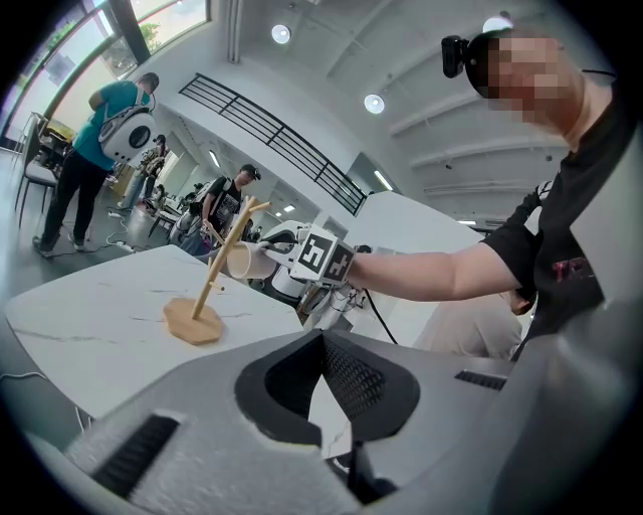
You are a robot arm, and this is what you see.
Guess how far the point at <332, 221> is from the lens. A rough figure will do. Write numbers in words. Answer: four hundred twenty-seven centimetres
Which is farther away in this picture, the point at <314, 272> or the point at <379, 156>? Answer: the point at <379, 156>
How far back from the lens is the point at <328, 166>? A rough figure will do. Write numbers in words. Answer: three hundred eighty-three centimetres
Can you estimate how far the point at <332, 221> is from the point at <233, 159>? A rough figure will do. Write numbers in words. Answer: three hundred thirty-seven centimetres
Check if the point at <233, 159> is closer to camera than the point at <389, 151>. Reply YES or NO. Answer: YES
What depth would a depth sensor at the camera report for the point at <285, 292>? A rough figure will do. Write numbers in words. Answer: two hundred eighty-four centimetres
Based on this photo, what's the distance between the point at <328, 166> and the point at <389, 151>? A rough figure will do. Write numbers in words. Answer: two hundred twenty-one centimetres
